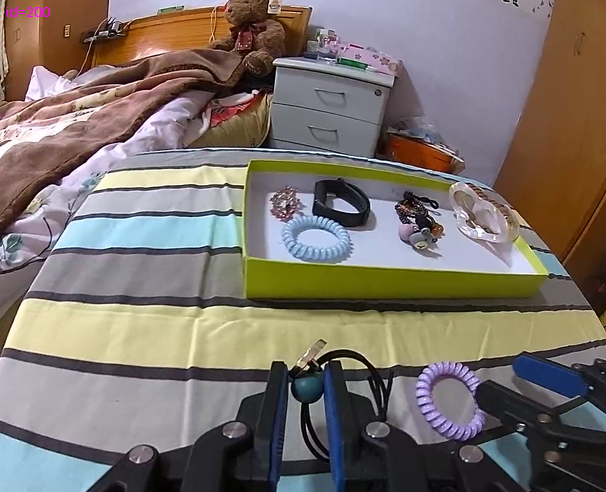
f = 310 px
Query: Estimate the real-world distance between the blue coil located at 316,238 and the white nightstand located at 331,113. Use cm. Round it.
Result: ~85 cm
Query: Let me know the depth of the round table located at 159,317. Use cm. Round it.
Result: ~17 cm
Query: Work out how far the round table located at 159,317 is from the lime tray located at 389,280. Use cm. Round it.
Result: ~15 cm
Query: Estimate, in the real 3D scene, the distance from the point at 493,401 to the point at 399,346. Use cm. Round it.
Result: ~7 cm
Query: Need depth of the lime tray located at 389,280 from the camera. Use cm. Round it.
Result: ~19 cm
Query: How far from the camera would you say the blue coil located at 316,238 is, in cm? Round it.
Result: ~25 cm
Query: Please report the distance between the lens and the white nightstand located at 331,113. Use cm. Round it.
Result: ~97 cm
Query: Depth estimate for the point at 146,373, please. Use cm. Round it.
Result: ~14 cm
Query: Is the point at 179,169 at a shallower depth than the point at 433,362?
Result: No
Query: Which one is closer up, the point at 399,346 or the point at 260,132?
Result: The point at 399,346
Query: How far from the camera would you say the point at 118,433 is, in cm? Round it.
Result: ~11 cm
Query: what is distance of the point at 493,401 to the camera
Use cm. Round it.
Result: ~13 cm
